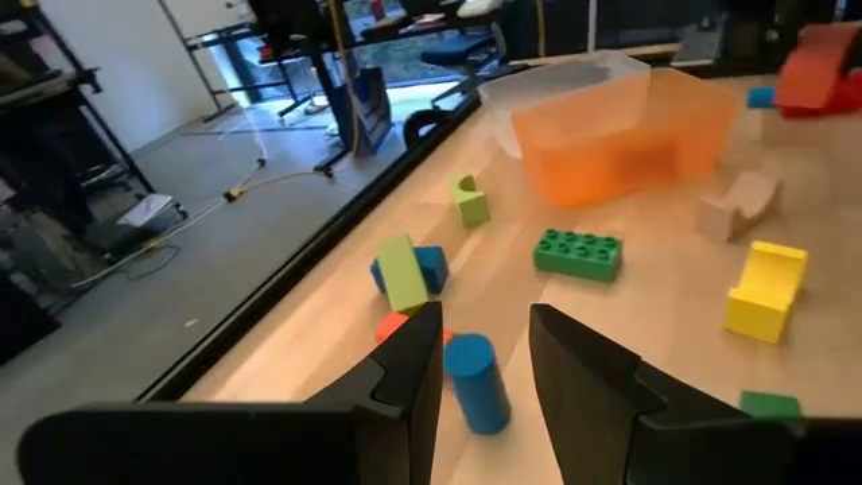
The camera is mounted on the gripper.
- How wide is the blue round block at pixel 474,384 where the fingers would close on it? Tell me briefly.
- Maybe 27 mm.
- How far does the camera sit from the blue round block at pixel 474,384? Tell me briefly.
- Close to 234 mm.
